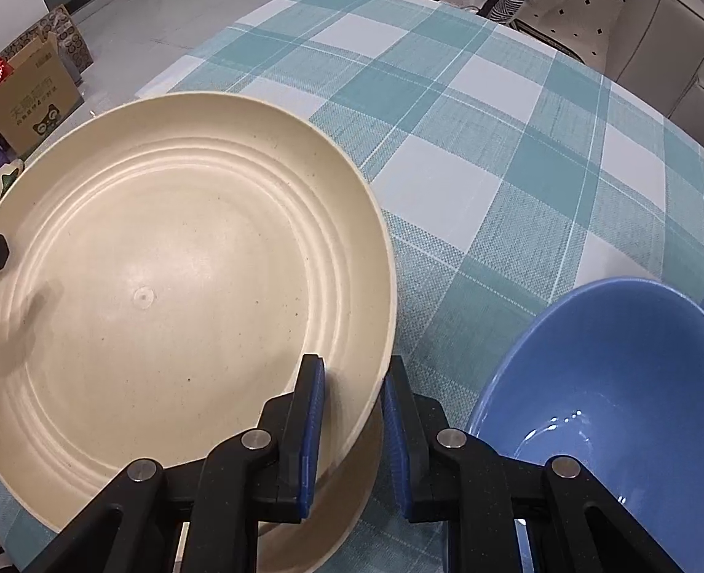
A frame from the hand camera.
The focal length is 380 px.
Q1. What depth would a depth sensor at the camera report for point <483, 38>, in inches? Round it.
A1. 13 in

Q2. What depth would a depth sensor at the camera report for point <324, 424>, in inches? Round it.
A2. 5 in

Q3. What depth would a depth sensor at the camera report for point <361, 56>, in inches? Round it.
A3. 12 in

Q4. What depth would a depth sensor at the camera report for point <133, 88>, in inches? Round it.
A4. 39 in

Q5. What depth would a depth sensor at the camera report for point <131, 450>, in inches? Round it.
A5. 5 in

